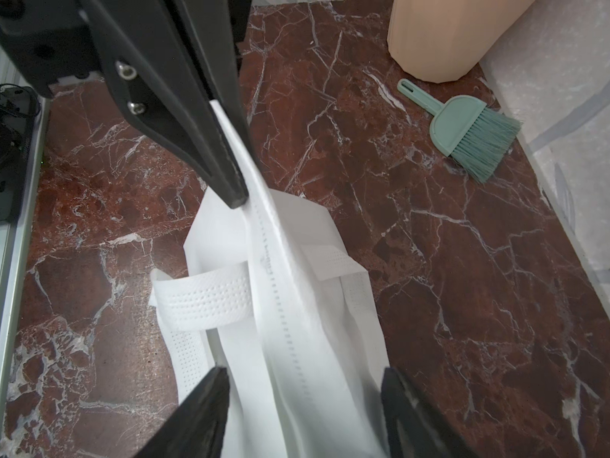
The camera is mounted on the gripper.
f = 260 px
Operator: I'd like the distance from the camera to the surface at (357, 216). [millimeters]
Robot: roughly 354 mm
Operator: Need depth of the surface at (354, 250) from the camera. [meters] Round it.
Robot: roughly 0.34 m
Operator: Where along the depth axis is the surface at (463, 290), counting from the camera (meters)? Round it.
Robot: roughly 0.33 m
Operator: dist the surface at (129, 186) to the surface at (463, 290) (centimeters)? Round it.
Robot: roughly 46 cm
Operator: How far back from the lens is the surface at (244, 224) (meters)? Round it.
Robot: roughly 0.12 m
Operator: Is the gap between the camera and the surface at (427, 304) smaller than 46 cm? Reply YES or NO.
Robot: YES
